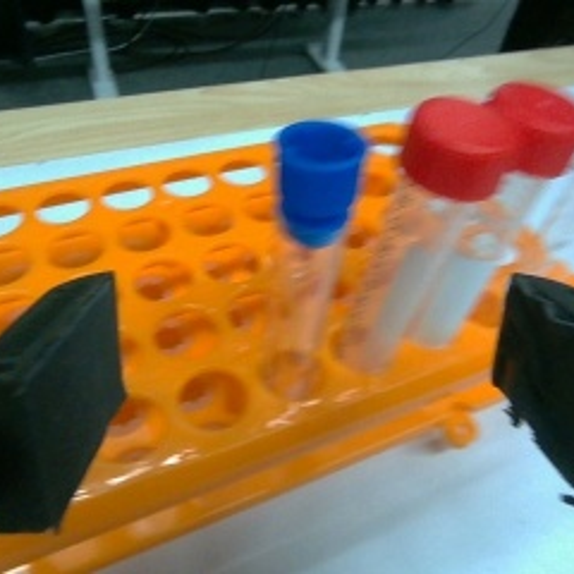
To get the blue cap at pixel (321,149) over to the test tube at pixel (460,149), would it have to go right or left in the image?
right

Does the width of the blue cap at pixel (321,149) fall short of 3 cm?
yep

